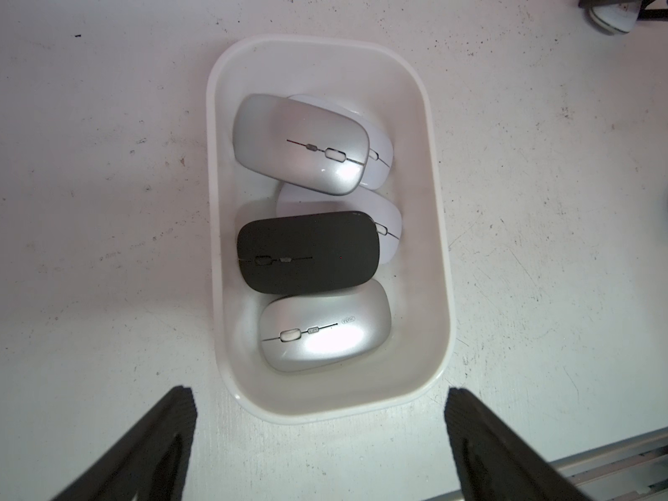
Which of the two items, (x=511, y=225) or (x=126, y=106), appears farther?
(x=511, y=225)

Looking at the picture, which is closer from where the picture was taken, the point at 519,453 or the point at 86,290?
the point at 519,453

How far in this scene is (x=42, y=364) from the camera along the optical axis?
0.659 feet

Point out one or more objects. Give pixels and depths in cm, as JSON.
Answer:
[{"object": "silver mouse", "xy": [324, 334], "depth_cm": 22.0}, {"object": "worktop", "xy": [58, 195], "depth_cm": 21.4}]

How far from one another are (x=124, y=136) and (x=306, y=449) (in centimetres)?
28.5

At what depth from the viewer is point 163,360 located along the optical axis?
217mm

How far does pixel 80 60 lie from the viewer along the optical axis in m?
0.23

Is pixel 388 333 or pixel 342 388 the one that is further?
pixel 388 333

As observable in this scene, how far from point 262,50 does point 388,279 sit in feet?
0.65

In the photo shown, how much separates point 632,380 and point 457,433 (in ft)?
1.19

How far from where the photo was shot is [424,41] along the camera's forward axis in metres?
0.30

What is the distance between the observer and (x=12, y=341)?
0.20m

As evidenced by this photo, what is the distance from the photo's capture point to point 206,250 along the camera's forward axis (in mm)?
233

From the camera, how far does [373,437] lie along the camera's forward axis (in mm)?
245

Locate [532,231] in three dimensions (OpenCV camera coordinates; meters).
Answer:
(0.211, -0.019, 0.302)

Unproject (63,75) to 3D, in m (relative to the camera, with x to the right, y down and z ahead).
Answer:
(-0.221, -0.134, 0.223)

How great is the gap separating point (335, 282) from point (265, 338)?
0.228ft

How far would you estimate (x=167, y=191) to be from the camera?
230 mm
